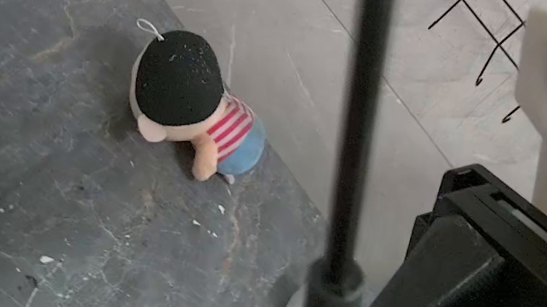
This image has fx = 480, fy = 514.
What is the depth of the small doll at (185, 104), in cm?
51.4
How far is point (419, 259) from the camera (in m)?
0.14
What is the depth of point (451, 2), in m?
0.67
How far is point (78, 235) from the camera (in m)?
0.39
